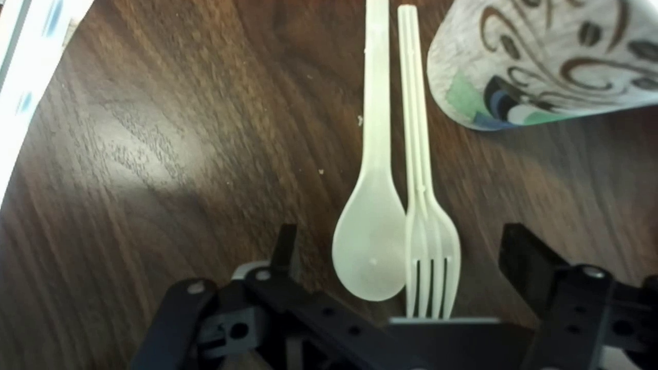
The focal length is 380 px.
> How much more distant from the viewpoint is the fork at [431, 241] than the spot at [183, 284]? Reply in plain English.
Relative to the spot at [183, 284], the fork at [431, 241] is further back by 2.5 inches.
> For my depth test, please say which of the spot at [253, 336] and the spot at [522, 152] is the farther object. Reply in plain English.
In this photo, of the spot at [253, 336] and the spot at [522, 152], the more distant one is the spot at [522, 152].
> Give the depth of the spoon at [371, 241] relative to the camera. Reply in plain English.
The picture puts the spoon at [371, 241] at a depth of 6.6 inches.
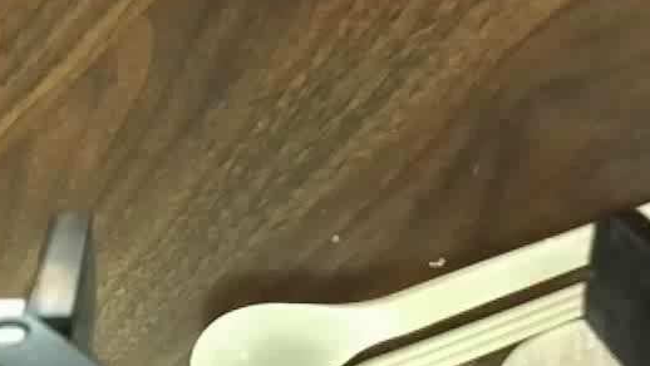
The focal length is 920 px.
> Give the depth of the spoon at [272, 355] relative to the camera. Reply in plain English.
The picture puts the spoon at [272, 355] at a depth of 11.1 inches.
